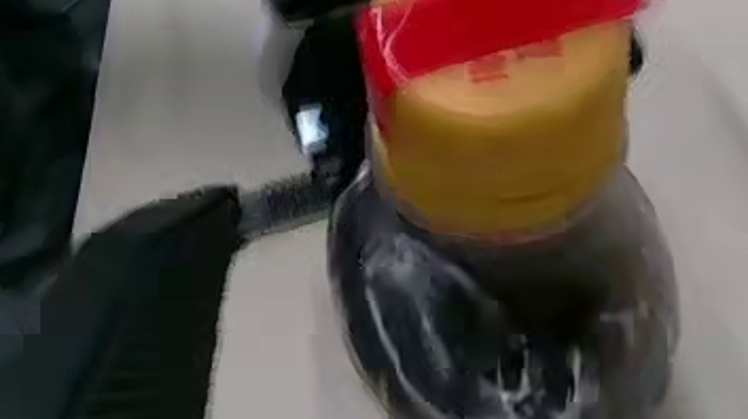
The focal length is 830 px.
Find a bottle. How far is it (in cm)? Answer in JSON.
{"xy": [503, 278], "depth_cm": 10.4}
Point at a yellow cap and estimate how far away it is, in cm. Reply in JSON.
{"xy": [499, 153], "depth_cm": 8.4}
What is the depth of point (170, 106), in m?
0.309
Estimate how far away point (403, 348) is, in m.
0.111
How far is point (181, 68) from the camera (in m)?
0.321
